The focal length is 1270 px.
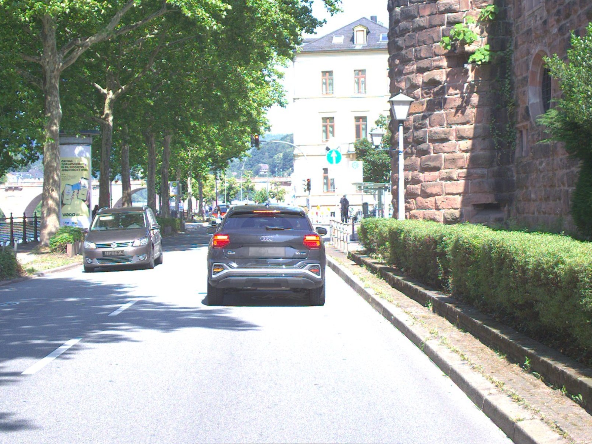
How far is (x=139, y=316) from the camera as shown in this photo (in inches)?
671

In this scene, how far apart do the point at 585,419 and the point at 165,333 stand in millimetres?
7605

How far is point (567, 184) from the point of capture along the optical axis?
33229mm

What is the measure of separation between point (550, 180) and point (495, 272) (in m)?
23.0

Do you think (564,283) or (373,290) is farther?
(373,290)

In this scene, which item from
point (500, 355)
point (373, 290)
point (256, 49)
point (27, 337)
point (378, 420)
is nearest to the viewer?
point (378, 420)

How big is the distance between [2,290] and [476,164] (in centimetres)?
1809

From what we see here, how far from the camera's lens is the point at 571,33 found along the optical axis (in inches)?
1278

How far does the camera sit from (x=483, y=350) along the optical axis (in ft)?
38.4

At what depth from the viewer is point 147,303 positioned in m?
19.3

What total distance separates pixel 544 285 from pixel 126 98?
146 ft

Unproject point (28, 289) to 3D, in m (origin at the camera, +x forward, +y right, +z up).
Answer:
(24.71, -5.22, -1.32)

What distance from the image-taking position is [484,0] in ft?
126

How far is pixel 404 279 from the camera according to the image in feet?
68.4

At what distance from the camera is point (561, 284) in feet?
32.1

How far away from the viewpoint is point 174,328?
15.4m

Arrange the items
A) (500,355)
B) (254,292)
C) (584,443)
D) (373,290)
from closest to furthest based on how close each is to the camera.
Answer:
(584,443) < (500,355) < (254,292) < (373,290)

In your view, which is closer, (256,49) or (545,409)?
(545,409)

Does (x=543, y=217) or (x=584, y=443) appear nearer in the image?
(x=584, y=443)

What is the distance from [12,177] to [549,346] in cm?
4867

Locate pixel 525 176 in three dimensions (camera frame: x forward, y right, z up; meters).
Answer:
(38.15, 6.91, 1.36)

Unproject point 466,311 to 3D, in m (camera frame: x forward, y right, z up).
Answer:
(13.97, 1.87, -0.98)

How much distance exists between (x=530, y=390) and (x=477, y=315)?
162 inches
